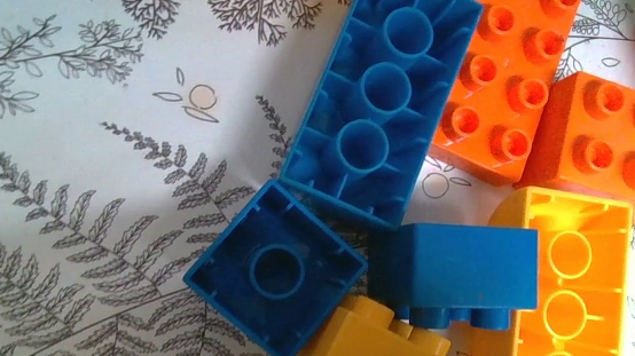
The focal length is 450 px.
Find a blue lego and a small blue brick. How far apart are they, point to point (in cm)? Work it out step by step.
Blue lego: pixel (279, 270), depth ≈ 10.9 cm
Small blue brick: pixel (439, 275), depth ≈ 10.1 cm
Difference in the image plane ≈ 3.6 cm
Depth difference = 10.9 − 10.1 = 0.8 cm
Straight-line distance = √(difference in the image plane² + depth difference²) = √(3.6² + 0.8²) = 3.7 cm
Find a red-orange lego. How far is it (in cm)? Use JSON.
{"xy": [490, 120], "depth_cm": 12.8}
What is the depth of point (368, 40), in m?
0.115
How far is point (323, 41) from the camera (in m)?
0.132
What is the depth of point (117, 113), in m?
0.123
